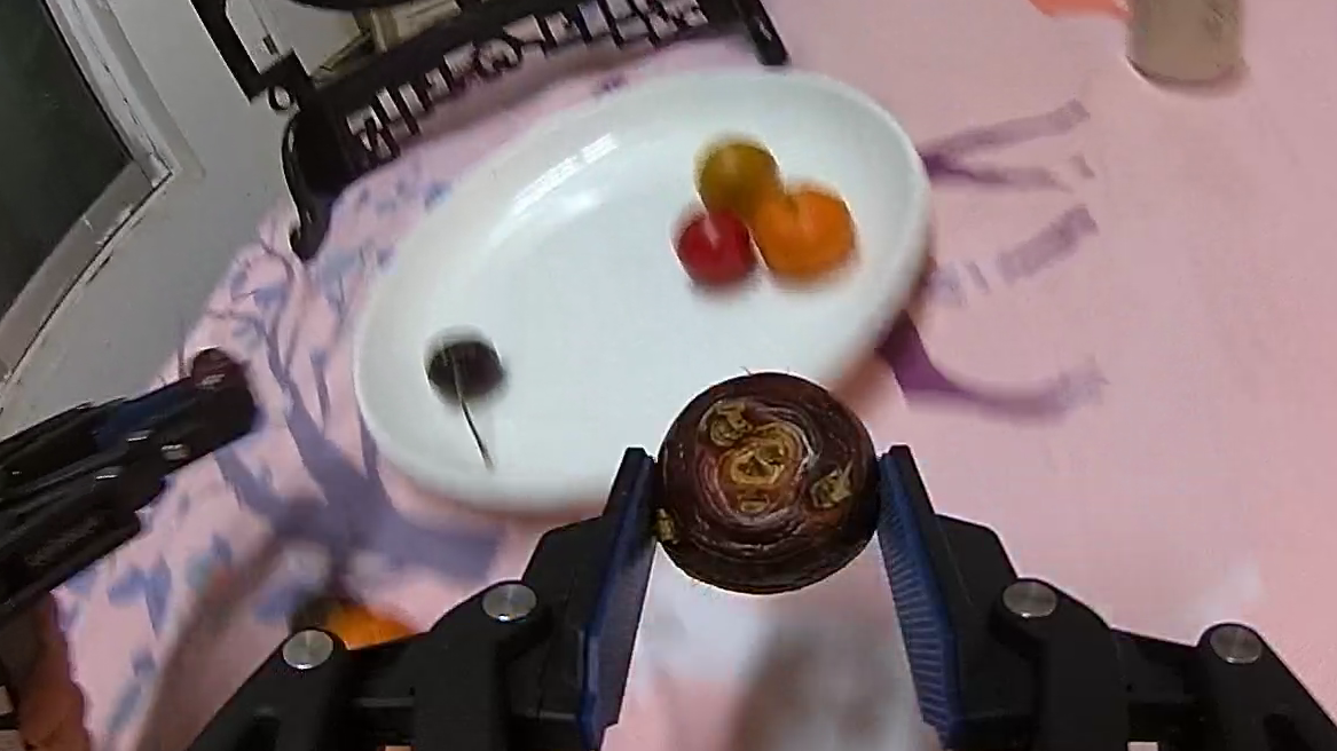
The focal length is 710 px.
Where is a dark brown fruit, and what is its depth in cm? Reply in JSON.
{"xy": [767, 469], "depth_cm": 11.2}
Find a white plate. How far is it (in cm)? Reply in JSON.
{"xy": [550, 252], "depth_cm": 33.8}
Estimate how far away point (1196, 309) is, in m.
0.22
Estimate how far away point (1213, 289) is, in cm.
22.0
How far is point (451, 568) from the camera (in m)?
0.22
